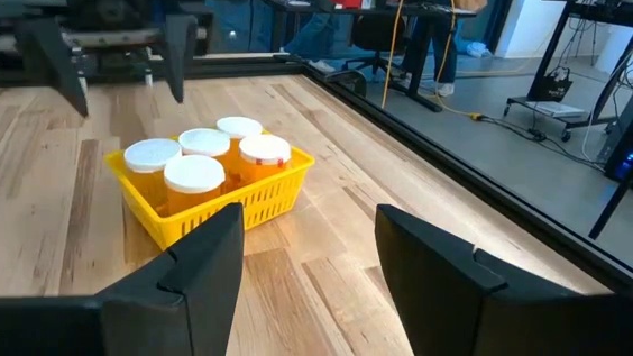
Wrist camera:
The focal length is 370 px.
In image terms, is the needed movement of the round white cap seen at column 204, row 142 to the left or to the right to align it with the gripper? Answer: Right
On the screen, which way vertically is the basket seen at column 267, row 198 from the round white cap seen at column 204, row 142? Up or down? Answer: Down
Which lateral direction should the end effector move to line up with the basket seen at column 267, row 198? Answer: Left
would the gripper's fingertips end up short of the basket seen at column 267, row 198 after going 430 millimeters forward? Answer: No
